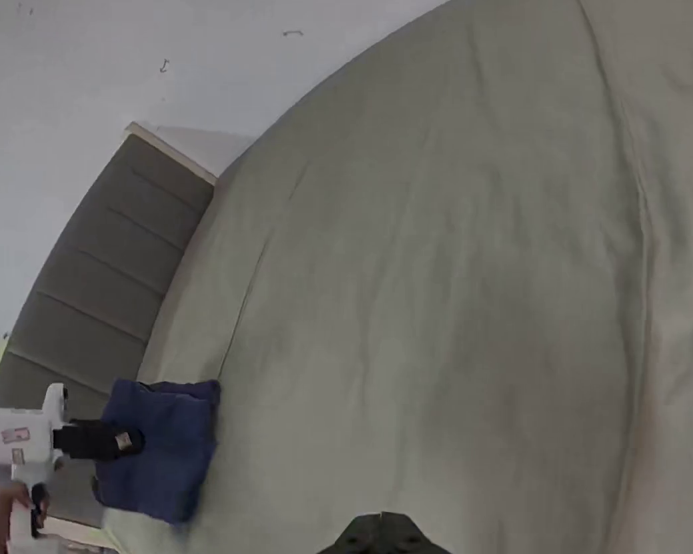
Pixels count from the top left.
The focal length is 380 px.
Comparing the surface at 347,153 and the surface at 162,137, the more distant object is the surface at 162,137.
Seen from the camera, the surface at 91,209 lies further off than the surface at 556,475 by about seventy-seven centimetres.
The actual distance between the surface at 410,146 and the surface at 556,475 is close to thirty-nine centimetres.
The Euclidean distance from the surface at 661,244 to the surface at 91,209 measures one hundred nineteen centimetres.
